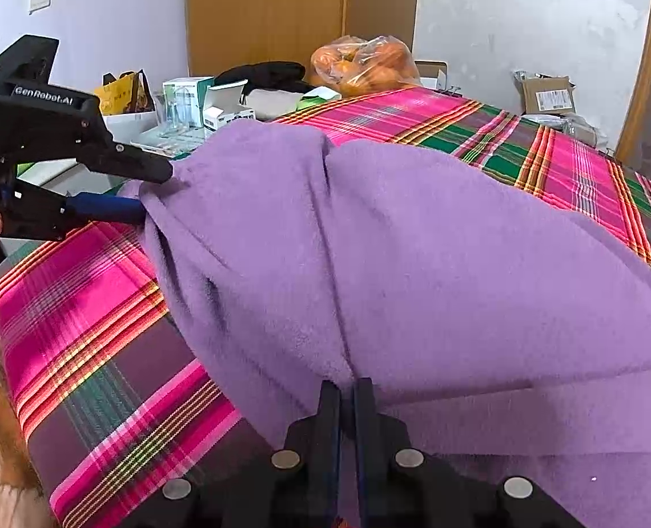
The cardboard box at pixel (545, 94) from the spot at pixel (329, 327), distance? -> 1.329 m
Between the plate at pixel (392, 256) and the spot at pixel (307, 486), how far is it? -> no plate visible
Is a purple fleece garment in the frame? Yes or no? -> yes
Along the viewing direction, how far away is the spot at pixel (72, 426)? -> 0.120 m
